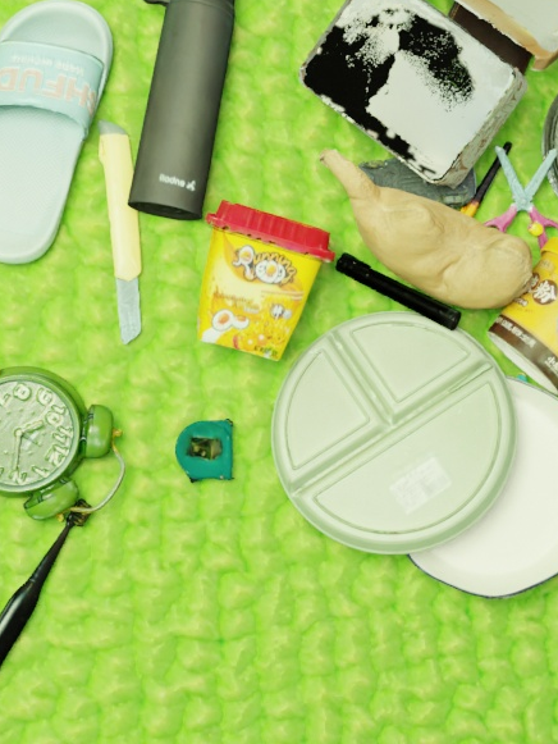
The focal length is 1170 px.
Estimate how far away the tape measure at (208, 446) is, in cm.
107.6
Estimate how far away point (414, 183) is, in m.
1.125
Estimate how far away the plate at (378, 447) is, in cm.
108.0
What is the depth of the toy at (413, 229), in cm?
108.1
